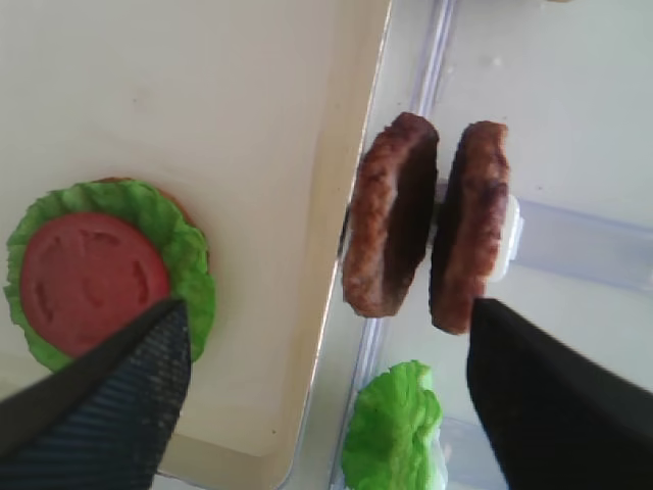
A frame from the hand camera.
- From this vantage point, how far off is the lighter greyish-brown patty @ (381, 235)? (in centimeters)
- 18.3 centimeters
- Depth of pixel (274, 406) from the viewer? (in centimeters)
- 29.3 centimeters
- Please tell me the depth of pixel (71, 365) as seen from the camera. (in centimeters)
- 8.5 centimeters
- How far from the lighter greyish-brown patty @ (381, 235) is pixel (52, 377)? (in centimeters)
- 12.2 centimeters
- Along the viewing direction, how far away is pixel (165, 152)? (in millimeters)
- 284 millimeters
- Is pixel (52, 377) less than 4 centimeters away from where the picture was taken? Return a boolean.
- false
